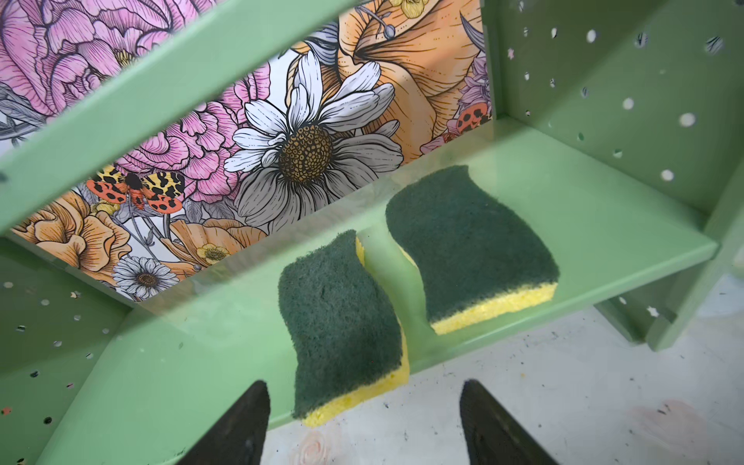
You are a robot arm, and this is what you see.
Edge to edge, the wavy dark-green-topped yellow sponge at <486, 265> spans sixty-five millimetres.
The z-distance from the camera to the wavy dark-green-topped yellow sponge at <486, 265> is one hundred thirty-five millimetres.
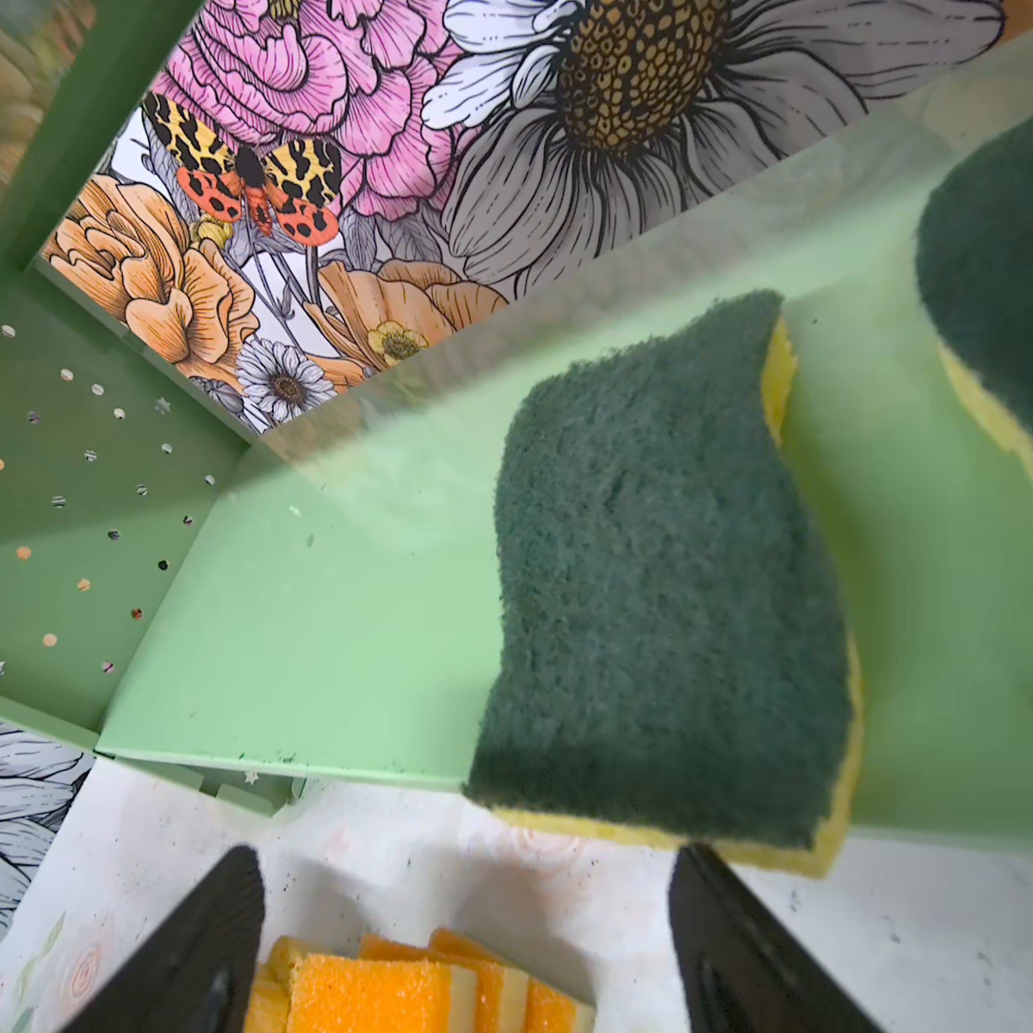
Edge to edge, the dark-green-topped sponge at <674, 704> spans sixty-eight millimetres.
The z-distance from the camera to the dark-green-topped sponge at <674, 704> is ninety-seven millimetres.
